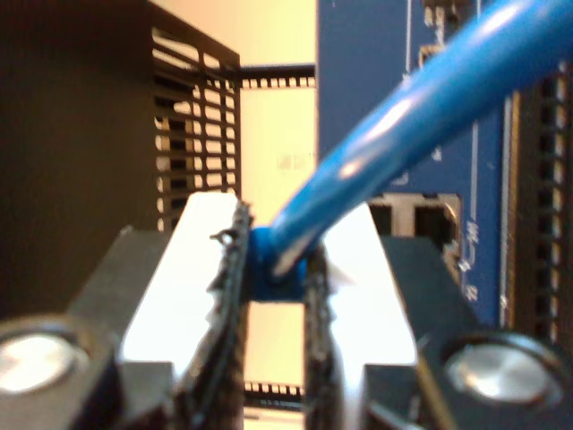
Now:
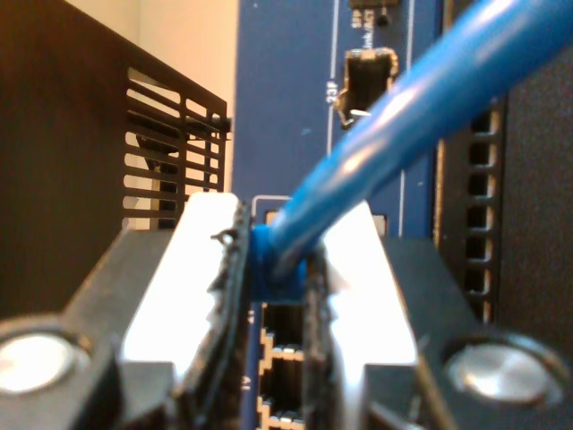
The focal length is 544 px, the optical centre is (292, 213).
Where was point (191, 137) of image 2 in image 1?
[207, 91]
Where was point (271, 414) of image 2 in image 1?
hidden
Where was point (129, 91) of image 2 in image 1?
[154, 51]
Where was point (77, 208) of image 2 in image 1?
[117, 172]
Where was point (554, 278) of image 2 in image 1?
out of view
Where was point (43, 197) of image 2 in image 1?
[88, 164]
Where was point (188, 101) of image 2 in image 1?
[205, 55]
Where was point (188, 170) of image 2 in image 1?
[208, 125]
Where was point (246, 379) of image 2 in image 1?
hidden
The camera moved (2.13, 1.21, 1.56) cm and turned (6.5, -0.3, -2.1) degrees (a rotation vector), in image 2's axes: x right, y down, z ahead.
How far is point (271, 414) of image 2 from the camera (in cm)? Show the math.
Same point in image 1: hidden, so can't triangulate
Depth ≈ 12.9 cm
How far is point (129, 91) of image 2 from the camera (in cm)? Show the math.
Same point in image 1: (154, 51)
Lens distortion: small
With the camera's turn undone = (154, 51) rotated by (-6.5, 0.3, 2.1) degrees = (165, 112)
Shift in x = 165 − 129 = 36 px
Pixels from centre = 165 − 292 = -127 px
Depth = (focal length × move right − pixels from centre × move ahead) / shift = (544 × 2.13 − (-127) × 1.56) / 36 = (1158.72 − (-198.12)) / 36 = 1356.84 / 36 = 37.7 cm
